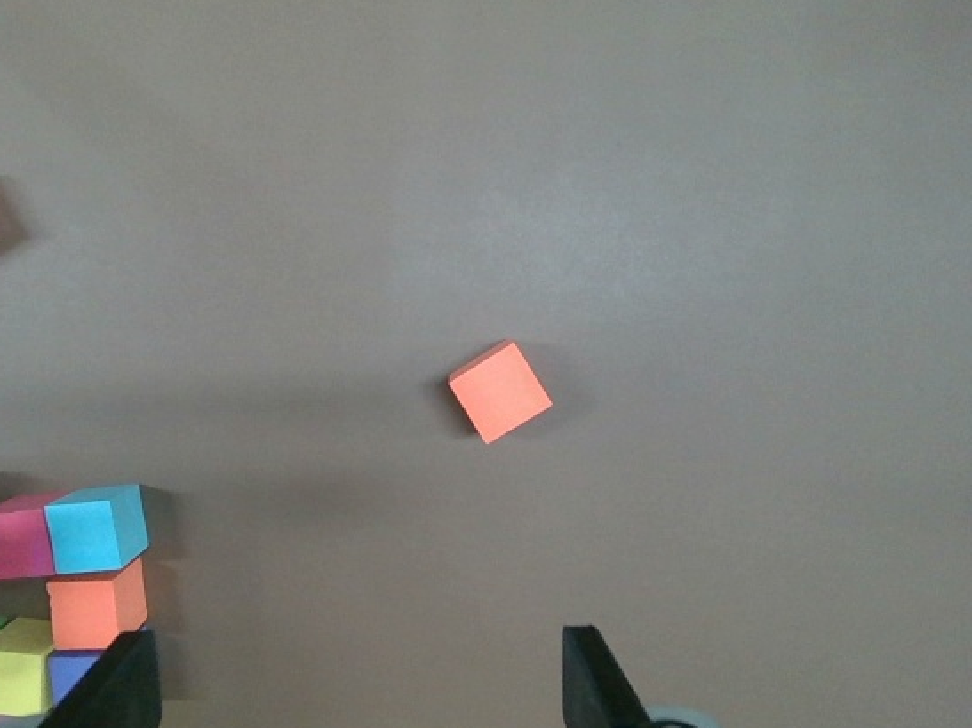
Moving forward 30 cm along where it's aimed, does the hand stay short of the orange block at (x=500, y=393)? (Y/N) Y
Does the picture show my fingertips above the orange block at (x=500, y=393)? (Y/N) N.
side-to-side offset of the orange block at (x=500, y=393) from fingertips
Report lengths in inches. 3.5 in to the right, more or less.
